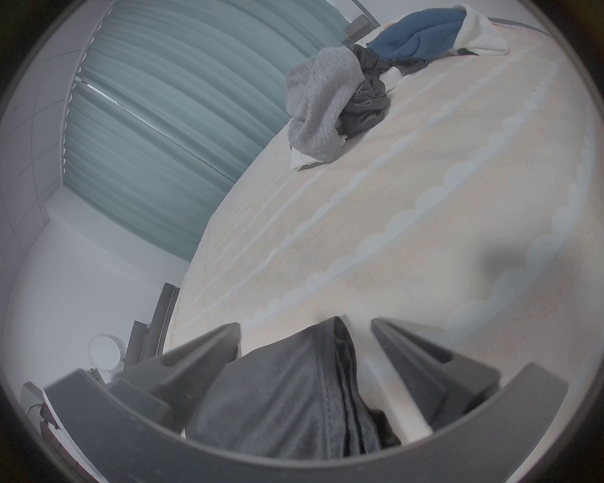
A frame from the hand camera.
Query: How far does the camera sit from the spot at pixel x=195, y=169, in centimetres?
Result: 129.8 centimetres.
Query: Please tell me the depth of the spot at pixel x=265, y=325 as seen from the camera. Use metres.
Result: 0.163 metres.
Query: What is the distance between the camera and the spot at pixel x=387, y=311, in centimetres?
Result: 8.9 centimetres.
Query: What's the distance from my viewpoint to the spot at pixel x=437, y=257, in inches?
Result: 3.2 inches.
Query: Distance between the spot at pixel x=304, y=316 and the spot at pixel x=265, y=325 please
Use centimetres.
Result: 5.7 centimetres.
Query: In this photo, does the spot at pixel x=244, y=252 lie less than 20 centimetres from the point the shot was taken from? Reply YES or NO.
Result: NO.
